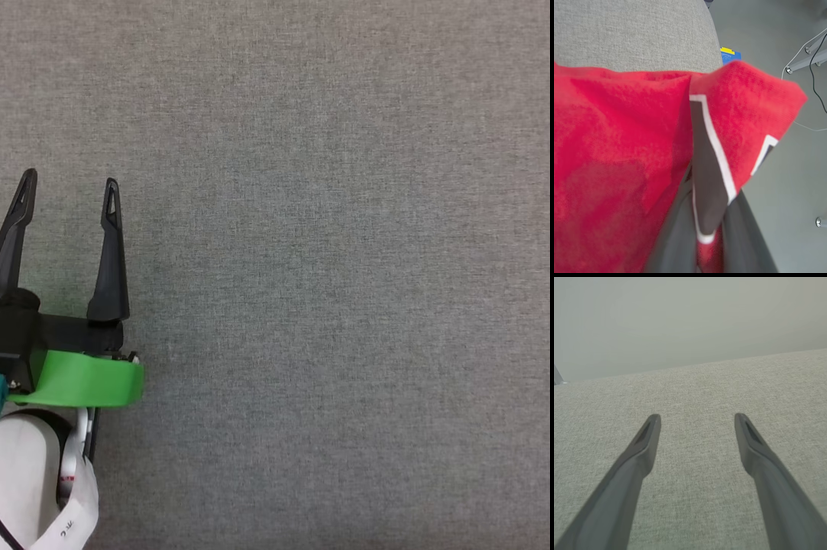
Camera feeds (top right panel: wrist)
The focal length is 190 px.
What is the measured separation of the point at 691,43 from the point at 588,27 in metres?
0.113

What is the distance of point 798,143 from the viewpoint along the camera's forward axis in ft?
2.947

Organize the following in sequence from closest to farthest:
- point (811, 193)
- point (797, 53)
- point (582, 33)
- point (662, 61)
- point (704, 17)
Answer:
point (582, 33)
point (662, 61)
point (704, 17)
point (811, 193)
point (797, 53)

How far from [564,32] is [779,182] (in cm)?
88.7

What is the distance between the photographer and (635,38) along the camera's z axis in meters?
0.188

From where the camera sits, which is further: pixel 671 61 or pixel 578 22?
pixel 671 61

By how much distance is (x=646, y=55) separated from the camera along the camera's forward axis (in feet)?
0.625

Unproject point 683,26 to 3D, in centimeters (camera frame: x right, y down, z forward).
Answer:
(-0.9, -13.6, 23.0)

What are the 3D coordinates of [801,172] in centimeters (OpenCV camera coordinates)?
(54.9, 17.9, 88.0)

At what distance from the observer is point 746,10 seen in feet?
3.175

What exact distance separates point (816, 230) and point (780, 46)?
0.975 meters

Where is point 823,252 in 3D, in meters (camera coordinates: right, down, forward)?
(0.664, 0.582, 0.870)

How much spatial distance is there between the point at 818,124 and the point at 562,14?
114.2 centimetres

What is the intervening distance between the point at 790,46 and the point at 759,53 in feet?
0.817

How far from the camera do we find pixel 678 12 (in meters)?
0.230

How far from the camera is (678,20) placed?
22.7cm

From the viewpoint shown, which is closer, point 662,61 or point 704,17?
point 662,61

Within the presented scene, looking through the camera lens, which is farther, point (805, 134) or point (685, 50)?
point (805, 134)

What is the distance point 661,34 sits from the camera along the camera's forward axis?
206mm

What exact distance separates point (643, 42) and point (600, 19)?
0.043 m

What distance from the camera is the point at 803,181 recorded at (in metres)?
0.877

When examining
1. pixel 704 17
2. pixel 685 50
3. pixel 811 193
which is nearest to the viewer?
pixel 685 50

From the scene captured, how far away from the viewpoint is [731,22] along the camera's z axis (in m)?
0.926
